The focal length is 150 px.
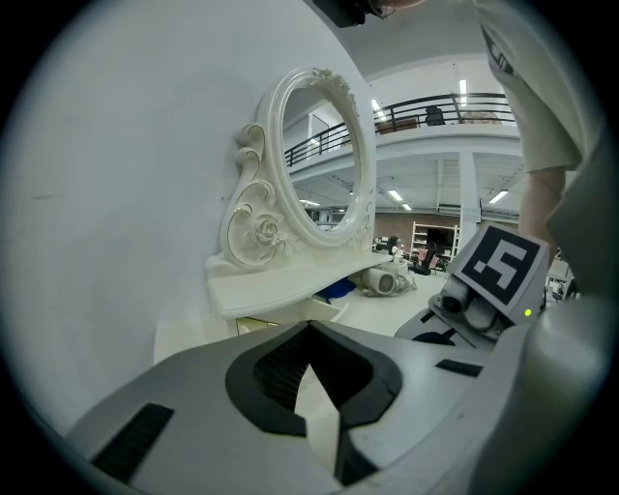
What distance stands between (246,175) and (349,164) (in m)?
3.26

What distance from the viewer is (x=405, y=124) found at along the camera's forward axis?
2.02 meters

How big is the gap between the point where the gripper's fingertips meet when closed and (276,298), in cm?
12.3

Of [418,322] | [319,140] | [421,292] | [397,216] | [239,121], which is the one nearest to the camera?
[418,322]

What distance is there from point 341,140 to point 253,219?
3958mm

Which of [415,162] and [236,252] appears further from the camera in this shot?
[415,162]

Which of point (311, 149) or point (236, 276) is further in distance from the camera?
point (311, 149)

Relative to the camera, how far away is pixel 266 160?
0.941ft

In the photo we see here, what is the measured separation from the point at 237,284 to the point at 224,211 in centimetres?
15.9

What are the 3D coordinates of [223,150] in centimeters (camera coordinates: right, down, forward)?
(-18.4, -20.9, 25.6)

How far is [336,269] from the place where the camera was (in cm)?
40.0

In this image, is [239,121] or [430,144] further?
[430,144]

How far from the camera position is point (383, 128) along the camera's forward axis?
2343 mm

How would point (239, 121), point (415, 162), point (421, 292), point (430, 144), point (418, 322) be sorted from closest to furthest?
1. point (418, 322)
2. point (239, 121)
3. point (421, 292)
4. point (430, 144)
5. point (415, 162)

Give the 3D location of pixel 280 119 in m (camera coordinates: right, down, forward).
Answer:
(-0.070, -0.306, 0.280)

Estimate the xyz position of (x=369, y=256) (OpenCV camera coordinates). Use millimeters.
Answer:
(276, 45, 635)

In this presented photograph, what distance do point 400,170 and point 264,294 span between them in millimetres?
3867

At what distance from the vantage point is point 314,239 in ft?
1.38

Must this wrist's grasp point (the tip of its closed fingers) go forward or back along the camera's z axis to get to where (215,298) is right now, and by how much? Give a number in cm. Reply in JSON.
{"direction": "forward", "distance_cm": 8.3}

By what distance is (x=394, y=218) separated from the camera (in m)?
5.16

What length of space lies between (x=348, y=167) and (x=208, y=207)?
3.35m

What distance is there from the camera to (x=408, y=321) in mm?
128

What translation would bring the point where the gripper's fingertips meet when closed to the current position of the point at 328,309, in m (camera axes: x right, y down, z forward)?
(0.026, 0.058, 0.134)

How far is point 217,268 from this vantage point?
10.02 inches

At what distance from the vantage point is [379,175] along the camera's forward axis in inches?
134.34

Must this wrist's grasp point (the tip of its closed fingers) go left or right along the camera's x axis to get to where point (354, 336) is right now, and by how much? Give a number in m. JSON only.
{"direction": "right", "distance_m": 0.018}

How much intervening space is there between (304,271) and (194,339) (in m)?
0.28
